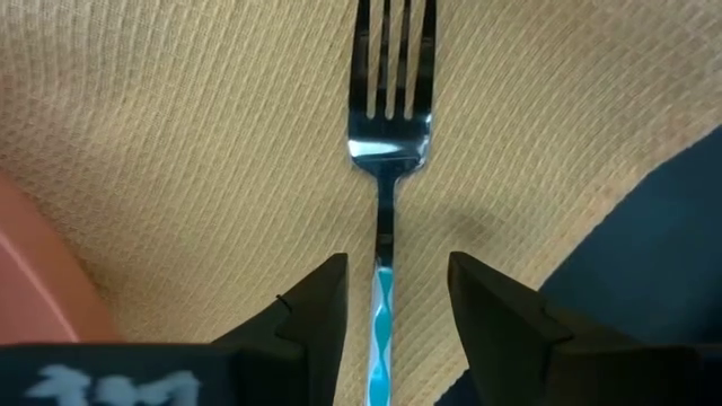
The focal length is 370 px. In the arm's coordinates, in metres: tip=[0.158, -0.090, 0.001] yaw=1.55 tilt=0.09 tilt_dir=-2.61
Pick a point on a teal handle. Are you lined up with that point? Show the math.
Teal handle: pixel (380, 327)
Going straight down, the gripper lands at: (397, 261)
Offset right in the image: about -0.005 m
Offset up in the image: about -0.022 m
Image right, in the arm's axes = (cos(yaw), sin(yaw)) = (cos(1.55), sin(1.55)) = (0.021, 1.000)
Image up, in the arm's axes = (-sin(yaw), cos(yaw)) = (-1.000, 0.021)
Move = offset right * image right + offset up * image up = -0.005 * (0.021, 1.000) + (-0.022) * (-1.000, 0.021) = (0.022, -0.005) m
Target = tip + move = (0.158, -0.090) + (0.022, -0.005) = (0.180, -0.095) m
Distance to move = sqrt(0.022^2 + (-0.005)^2) = 0.023 m
Lined up (within 0.02 m)? 0.023 >= 0.02, so no
